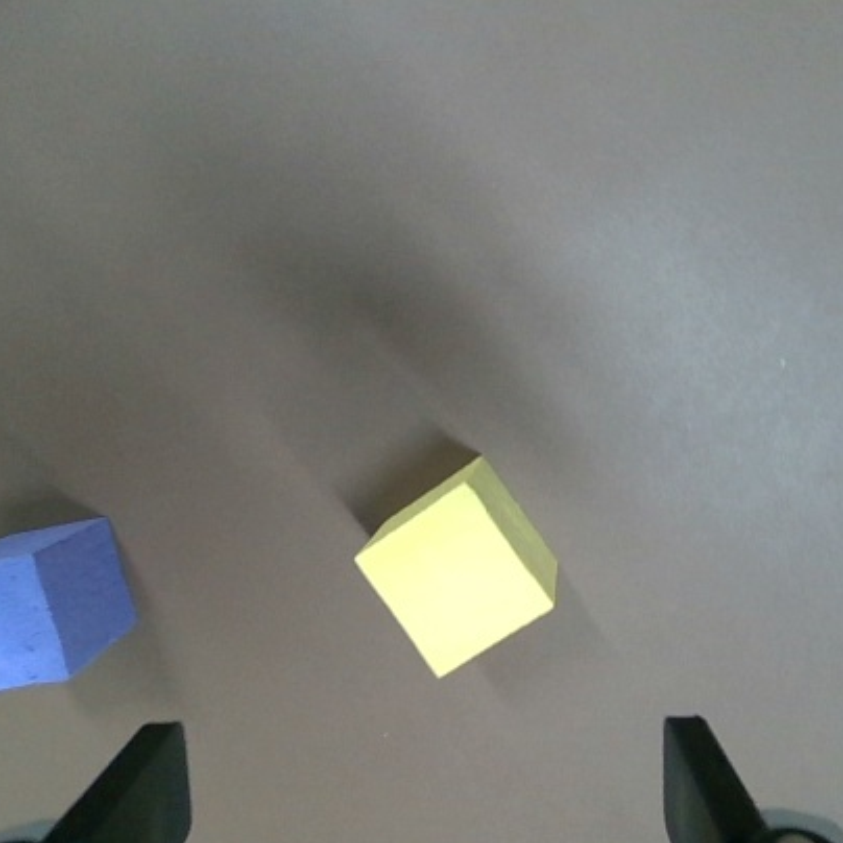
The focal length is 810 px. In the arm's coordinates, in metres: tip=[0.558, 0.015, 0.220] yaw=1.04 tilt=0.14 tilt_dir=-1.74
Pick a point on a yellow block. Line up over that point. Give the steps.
Yellow block: at (460, 566)
Where the gripper would land: (515, 483)
Offset right in the picture ≈ -0.019 m
Offset up in the picture ≈ -0.021 m
Picture right, in the arm's axes = (cos(yaw), sin(yaw)) = (cos(1.04), sin(1.04)) = (0.506, 0.862)
Picture up, in the arm's axes = (-sin(yaw), cos(yaw)) = (-0.862, 0.506)
Move = offset right * picture right + offset up * picture up = -0.019 * (0.506, 0.862) + (-0.021) * (-0.862, 0.506) = (0.008, -0.027) m
Goal = tip + move = (0.558, 0.015) + (0.008, -0.027) = (0.566, -0.012) m
Length of the move = sqrt(0.008^2 + (-0.027)^2) = 0.028 m
Already lined up (within 0.02 m)? 0.028 >= 0.02, so no
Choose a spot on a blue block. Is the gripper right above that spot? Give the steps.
Blue block: at (28, 608)
Where the gripper would land: (515, 483)
Offset right in the picture ≈ -0.214 m
Offset up in the picture ≈ -0.047 m
Picture right, in the arm's axes = (cos(yaw), sin(yaw)) = (cos(1.04), sin(1.04)) = (0.506, 0.862)
Picture up, in the arm's axes = (-sin(yaw), cos(yaw)) = (-0.862, 0.506)
Move = offset right * picture right + offset up * picture up = -0.214 * (0.506, 0.862) + (-0.047) * (-0.862, 0.506) = (-0.068, -0.208) m
Goal = tip + move = (0.558, 0.015) + (-0.068, -0.208) = (0.490, -0.193) m
Length of the move = sqrt((-0.068)^2 + (-0.208)^2) = 0.219 m
Lined up (within 0.02 m)? 0.219 >= 0.02, so no
